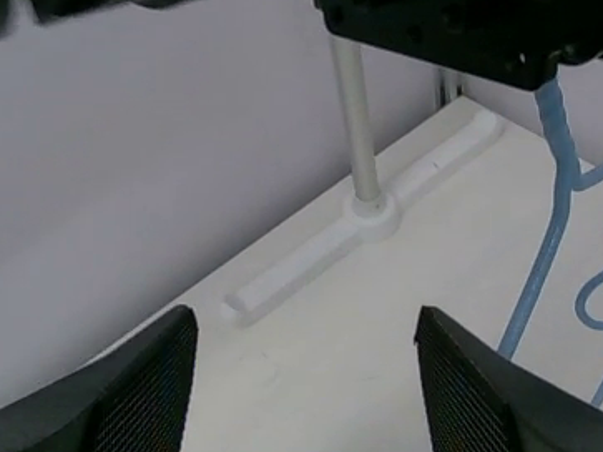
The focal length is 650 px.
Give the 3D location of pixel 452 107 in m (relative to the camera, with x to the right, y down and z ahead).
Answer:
(0.181, -0.142, 0.778)

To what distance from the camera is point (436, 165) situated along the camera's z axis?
699mm

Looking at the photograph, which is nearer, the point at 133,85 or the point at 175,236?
the point at 133,85

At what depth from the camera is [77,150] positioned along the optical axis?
1.780 ft

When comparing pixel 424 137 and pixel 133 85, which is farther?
pixel 424 137

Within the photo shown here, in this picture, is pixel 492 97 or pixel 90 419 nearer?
pixel 90 419

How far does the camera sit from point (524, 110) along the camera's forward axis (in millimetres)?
724

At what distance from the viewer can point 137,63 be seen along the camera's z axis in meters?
0.54

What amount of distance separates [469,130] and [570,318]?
25.1 centimetres

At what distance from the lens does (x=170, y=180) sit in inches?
24.34

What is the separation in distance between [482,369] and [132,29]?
18.89 inches

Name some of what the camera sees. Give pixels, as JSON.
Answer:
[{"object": "hanger", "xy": [550, 243]}]

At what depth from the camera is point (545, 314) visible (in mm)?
572

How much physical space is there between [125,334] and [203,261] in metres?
0.11

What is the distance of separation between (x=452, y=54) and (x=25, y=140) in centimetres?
47.9

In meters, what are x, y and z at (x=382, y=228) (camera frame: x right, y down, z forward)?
(0.083, 0.003, 0.661)

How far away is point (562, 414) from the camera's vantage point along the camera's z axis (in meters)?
0.09

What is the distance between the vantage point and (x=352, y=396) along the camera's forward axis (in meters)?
0.56
